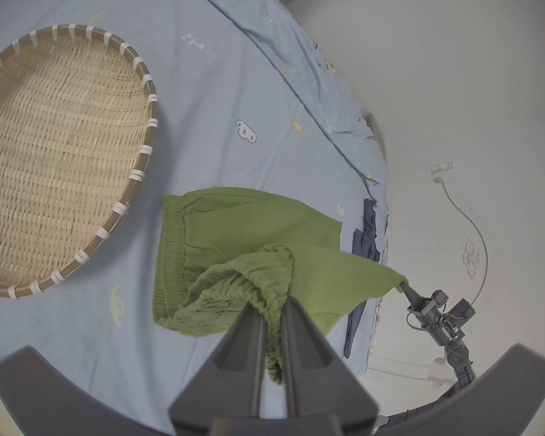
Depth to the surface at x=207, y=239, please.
Approximately 225mm.
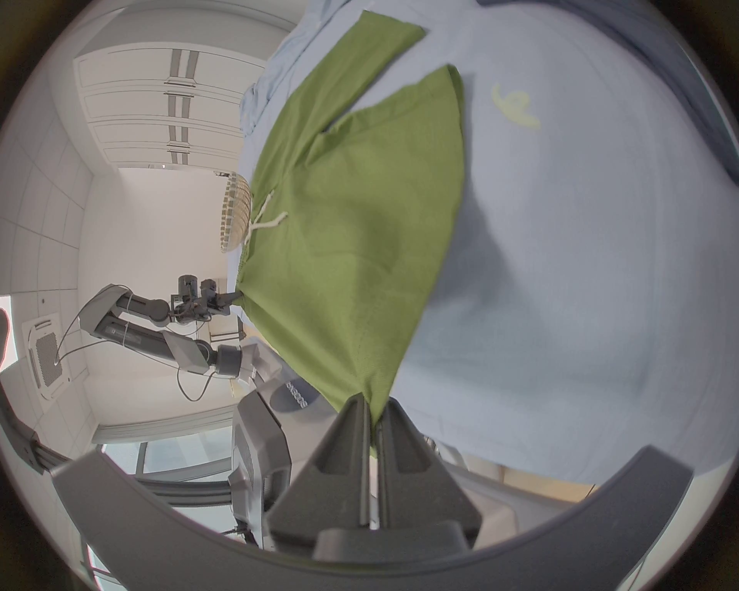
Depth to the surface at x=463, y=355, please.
Approximately 111mm.
